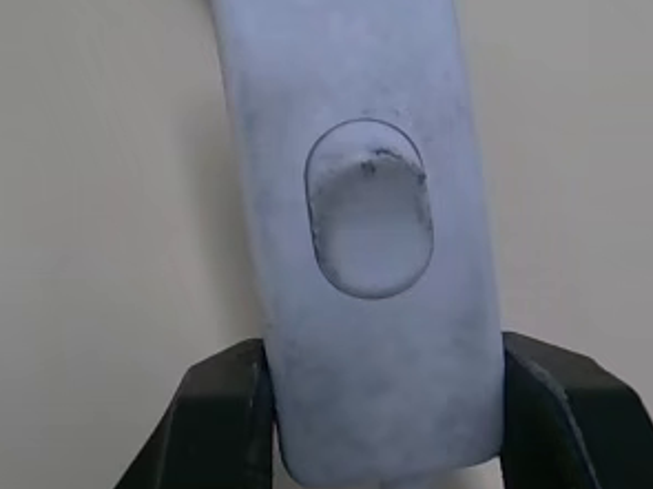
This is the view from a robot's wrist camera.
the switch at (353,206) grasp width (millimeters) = 11
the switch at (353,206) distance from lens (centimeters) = 8.3
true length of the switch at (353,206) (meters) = 0.017
